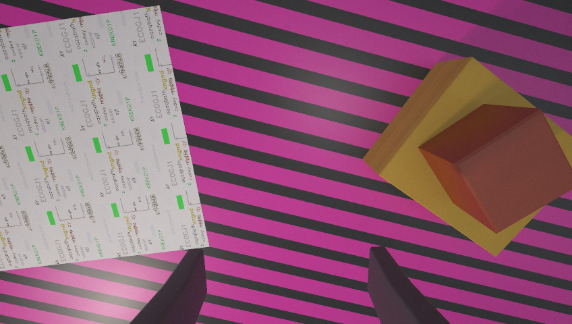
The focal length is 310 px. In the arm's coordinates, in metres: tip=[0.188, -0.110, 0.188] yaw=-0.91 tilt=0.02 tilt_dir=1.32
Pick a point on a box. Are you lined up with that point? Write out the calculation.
Box: at (431, 117)
Going straight down, the gripper lands at: (287, 182)
Gap right in the picture ≈ 0.098 m
Gap up in the picture ≈ 0.062 m
Picture right, in the arm's axes = (cos(yaw), sin(yaw)) = (cos(-0.91), sin(-0.91)) = (0.614, -0.790)
Picture up, in the arm's axes = (-sin(yaw), cos(yaw)) = (0.790, 0.614)
Move = gap right × picture right + gap up × picture up = 0.098 × (0.614, -0.790) + 0.062 × (0.790, 0.614) = (0.109, -0.039) m
New position = tip + move = (0.188, -0.110) + (0.109, -0.039) = (0.297, -0.149) m
Length of the move = √(0.109² + (-0.039)²) = 0.116 m
Lined up (within 0.02 m)? 0.116 ≥ 0.02, so no
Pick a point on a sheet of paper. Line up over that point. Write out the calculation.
Sheet of paper: at (93, 143)
Going straight down, the gripper lands at: (287, 182)
Gap right in the picture ≈ -0.169 m
Gap up in the picture ≈ 0.037 m
Picture right, in the arm's axes = (cos(yaw), sin(yaw)) = (cos(-0.91), sin(-0.91)) = (0.614, -0.790)
Picture up, in the arm's axes = (-sin(yaw), cos(yaw)) = (0.790, 0.614)
Move = gap right × picture right + gap up × picture up = -0.169 × (0.614, -0.790) + 0.037 × (0.790, 0.614) = (-0.075, 0.156) m
New position = tip + move = (0.188, -0.110) + (-0.075, 0.156) = (0.113, 0.046) m
Length of the move = √((-0.075)² + 0.156²) = 0.173 m
Lined up before moving (within 0.02 m)? 0.173 ≥ 0.02, so no
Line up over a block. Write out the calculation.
Block: at (499, 164)
Going straight down, the gripper lands at: (287, 182)
Gap right in the picture ≈ 0.114 m
Gap up in the picture ≈ 0.042 m
Picture right, in the arm's axes = (cos(yaw), sin(yaw)) = (cos(-0.91), sin(-0.91)) = (0.614, -0.790)
Picture up, in the arm's axes = (-sin(yaw), cos(yaw)) = (0.790, 0.614)
Move = gap right × picture right + gap up × picture up = 0.114 × (0.614, -0.790) + 0.042 × (0.790, 0.614) = (0.103, -0.064) m
New position = tip + move = (0.188, -0.110) + (0.103, -0.064) = (0.291, -0.174) m
Length of the move = √(0.103² + (-0.064)²) = 0.121 m
Lined up before moving (within 0.02 m)? 0.121 ≥ 0.02, so no
